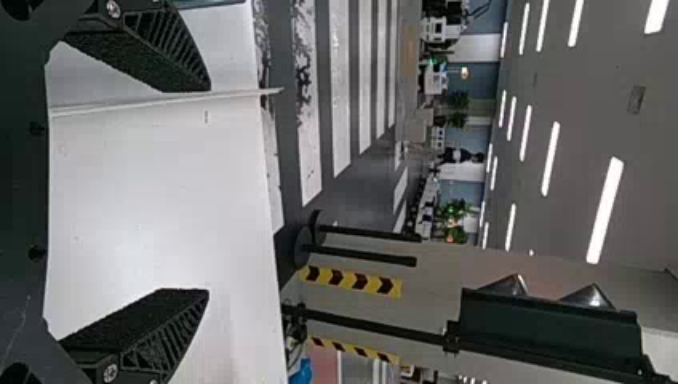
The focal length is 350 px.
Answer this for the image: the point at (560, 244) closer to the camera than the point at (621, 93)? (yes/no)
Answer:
no
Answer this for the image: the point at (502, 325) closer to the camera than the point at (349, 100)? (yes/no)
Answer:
yes
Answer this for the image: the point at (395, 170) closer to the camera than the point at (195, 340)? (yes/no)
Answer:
no
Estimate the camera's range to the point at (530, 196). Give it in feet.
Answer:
22.5 feet
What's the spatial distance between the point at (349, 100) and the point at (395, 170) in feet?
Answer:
11.7 feet
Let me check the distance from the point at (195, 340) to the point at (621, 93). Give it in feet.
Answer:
14.9 feet
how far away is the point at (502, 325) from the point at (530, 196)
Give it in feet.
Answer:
20.0 feet
